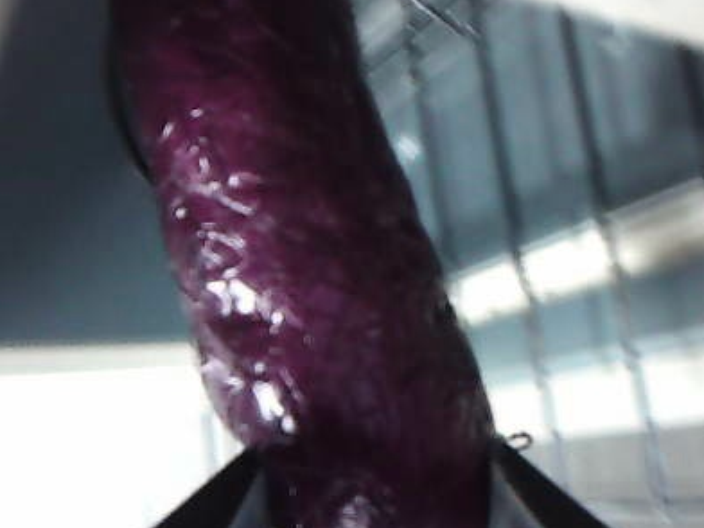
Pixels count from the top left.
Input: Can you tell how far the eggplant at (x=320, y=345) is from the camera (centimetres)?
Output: 10.6 centimetres
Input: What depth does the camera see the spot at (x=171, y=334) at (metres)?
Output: 0.323 metres
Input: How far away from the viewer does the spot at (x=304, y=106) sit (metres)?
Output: 0.109 metres
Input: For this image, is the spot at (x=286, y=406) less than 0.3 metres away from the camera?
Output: yes
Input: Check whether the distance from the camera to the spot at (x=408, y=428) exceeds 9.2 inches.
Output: no
